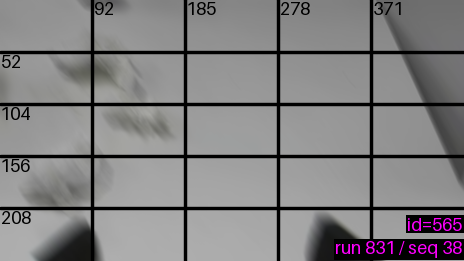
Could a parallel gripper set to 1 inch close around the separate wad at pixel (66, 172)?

nope

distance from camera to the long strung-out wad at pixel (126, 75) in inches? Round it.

18 inches

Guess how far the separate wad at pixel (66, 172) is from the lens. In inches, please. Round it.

14 inches

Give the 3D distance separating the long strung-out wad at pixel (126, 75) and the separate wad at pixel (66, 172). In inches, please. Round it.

6 inches

